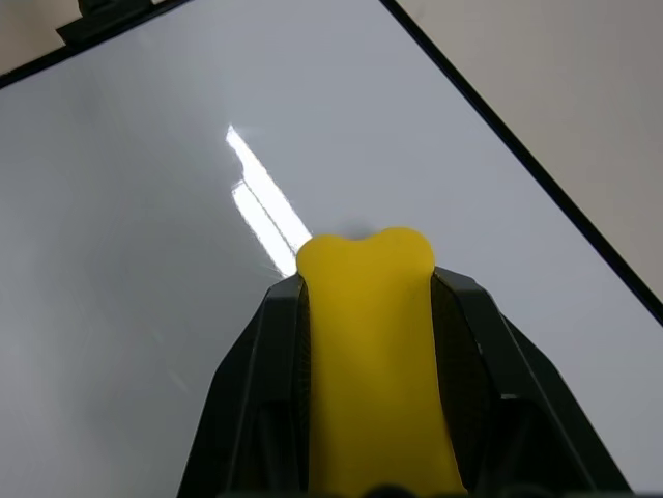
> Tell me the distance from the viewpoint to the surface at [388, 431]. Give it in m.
0.079 m
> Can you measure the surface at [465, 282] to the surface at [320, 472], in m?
0.047 m
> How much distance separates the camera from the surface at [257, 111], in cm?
12.8 cm
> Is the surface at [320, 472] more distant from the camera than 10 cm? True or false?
False
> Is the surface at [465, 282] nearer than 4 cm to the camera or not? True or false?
False
